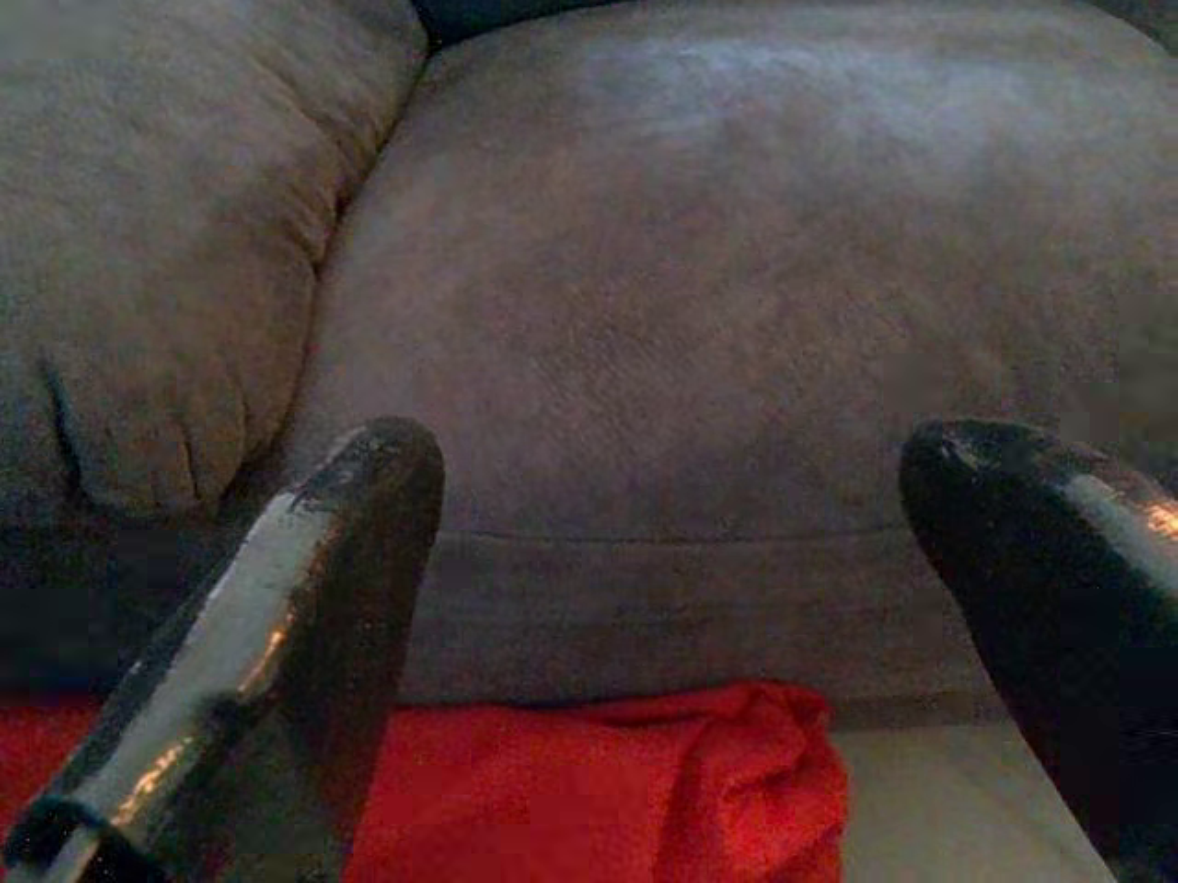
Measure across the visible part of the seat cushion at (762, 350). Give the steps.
Real size: about 34.3 cm
Edge pixels: (313, 344), (1118, 356)
Apparent size = sqrt((1118 - 313)^2 + (356 - 344)^2) = 805 px
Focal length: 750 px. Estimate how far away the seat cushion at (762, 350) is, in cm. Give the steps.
Distance from the camera = focal length * real size / apparent size = 750 * 34.3 / 805 = 32.0 cm
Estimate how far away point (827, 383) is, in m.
0.302
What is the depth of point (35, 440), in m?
0.224
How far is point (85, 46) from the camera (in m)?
0.304
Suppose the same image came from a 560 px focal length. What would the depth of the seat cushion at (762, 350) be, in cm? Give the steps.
Distance from the camera = focal length * real size / apparent size = 560 * 34.3 / 805 = 23.9 cm
